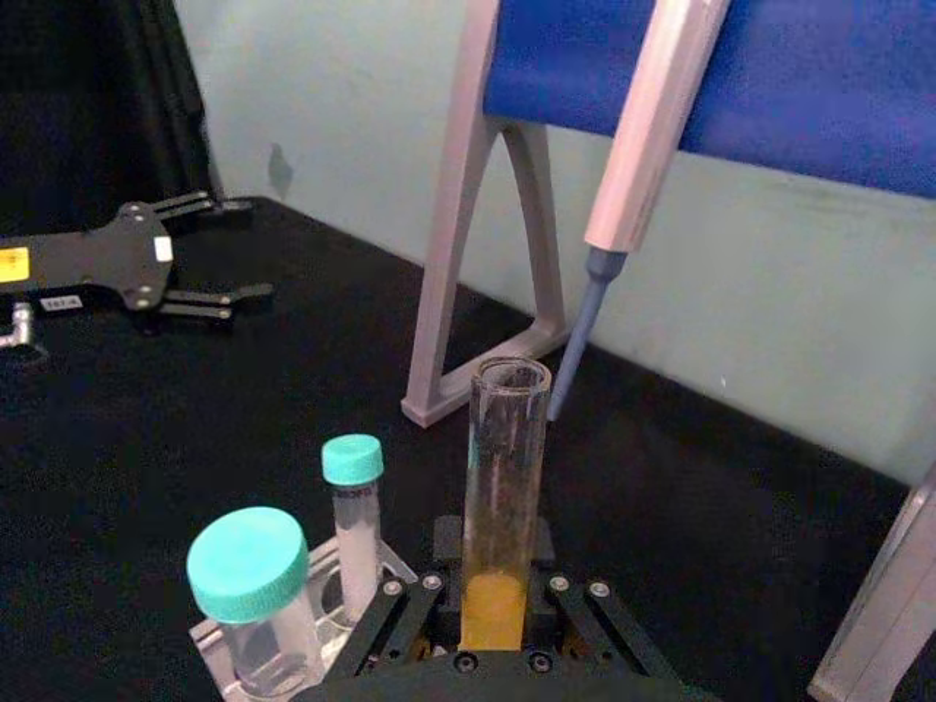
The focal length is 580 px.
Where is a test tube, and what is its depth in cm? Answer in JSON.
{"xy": [512, 489], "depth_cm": 12.5}
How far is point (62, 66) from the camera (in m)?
0.77
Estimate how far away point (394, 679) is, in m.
0.10
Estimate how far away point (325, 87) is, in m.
0.63
